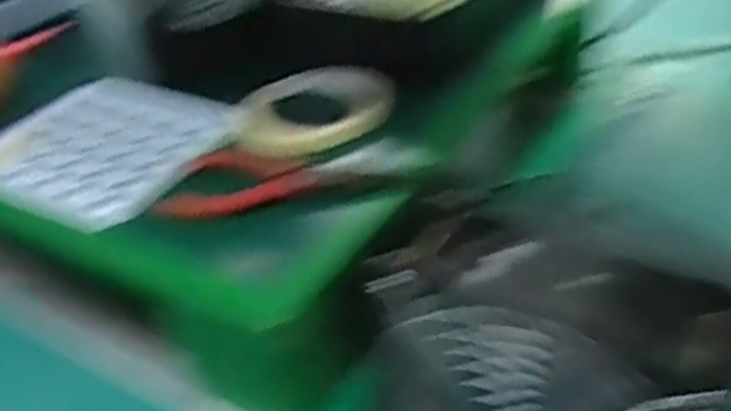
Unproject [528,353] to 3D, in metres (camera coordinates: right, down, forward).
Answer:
(0.066, 0.060, 0.309)

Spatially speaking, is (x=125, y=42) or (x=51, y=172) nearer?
(x=51, y=172)

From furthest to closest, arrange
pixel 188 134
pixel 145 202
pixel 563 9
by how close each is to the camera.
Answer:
pixel 563 9 > pixel 188 134 > pixel 145 202

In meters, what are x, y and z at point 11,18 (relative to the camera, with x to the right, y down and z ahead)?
(-0.308, -0.162, 0.659)

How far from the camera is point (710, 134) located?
64.5 cm

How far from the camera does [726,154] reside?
0.644 meters

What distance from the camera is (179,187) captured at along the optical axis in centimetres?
47.3

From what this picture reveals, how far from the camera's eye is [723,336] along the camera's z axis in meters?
0.282

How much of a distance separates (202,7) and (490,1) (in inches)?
8.65

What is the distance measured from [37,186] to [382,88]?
238 millimetres

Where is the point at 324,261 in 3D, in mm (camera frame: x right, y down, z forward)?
(-23, 31, 420)

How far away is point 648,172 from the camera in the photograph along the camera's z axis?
64.5 cm

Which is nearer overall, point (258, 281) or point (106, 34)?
point (258, 281)

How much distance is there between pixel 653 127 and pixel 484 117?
0.169 meters

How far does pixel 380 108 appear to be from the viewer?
1.676ft

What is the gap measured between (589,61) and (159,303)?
1.580 ft

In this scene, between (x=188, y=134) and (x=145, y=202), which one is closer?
(x=145, y=202)

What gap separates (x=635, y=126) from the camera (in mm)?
642

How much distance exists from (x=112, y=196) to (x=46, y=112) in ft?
0.436

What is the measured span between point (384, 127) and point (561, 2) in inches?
8.68

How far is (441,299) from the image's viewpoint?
0.315 metres

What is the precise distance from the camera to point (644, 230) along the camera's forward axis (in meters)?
0.313

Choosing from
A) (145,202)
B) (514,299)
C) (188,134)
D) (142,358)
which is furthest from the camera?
(142,358)
